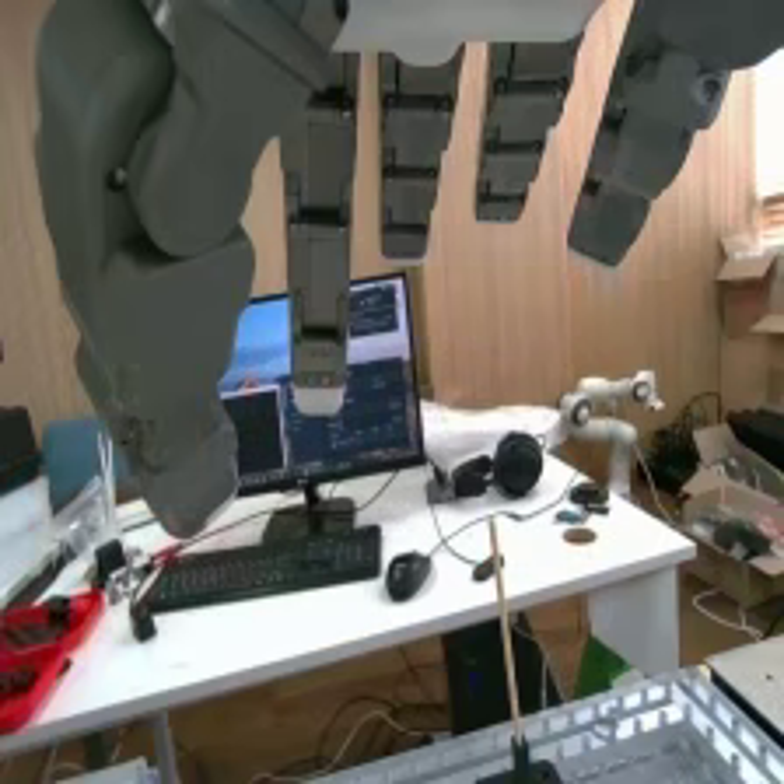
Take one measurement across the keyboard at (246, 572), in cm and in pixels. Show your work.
Real span: about 42.0 cm
Edges: (150, 588), (378, 552)
Span in the image = sqrt((378 - 150)^2 + (588 - 552)^2) = 231 px
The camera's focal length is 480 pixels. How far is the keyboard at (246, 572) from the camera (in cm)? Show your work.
Distance from the camera = focal length * real span / span in the image = 480 * 42.0 / 231 = 87.3 cm
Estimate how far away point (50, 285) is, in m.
2.432
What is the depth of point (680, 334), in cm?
292.3
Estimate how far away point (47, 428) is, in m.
2.349
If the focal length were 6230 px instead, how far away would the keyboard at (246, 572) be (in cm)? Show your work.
Distance from the camera = focal length * real span / span in the image = 6230 * 42.0 / 231 = 1132.7 cm
